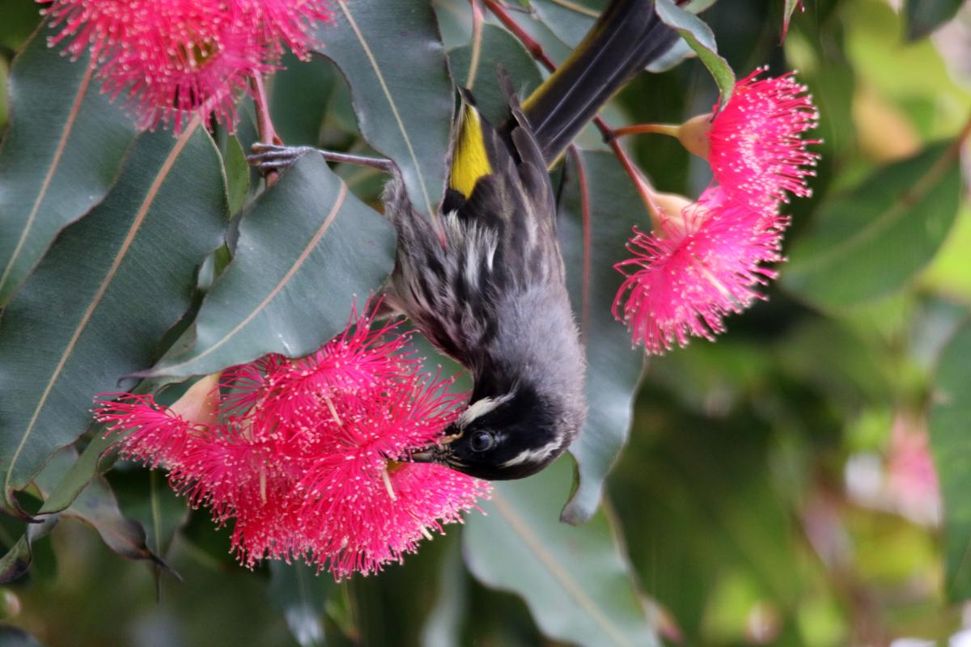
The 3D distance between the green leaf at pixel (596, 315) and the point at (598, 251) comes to 0.5 inches.
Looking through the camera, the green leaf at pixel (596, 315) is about 13.2 inches away.
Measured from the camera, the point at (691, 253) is 12.3 inches away.
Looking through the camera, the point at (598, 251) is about 13.3 inches away.
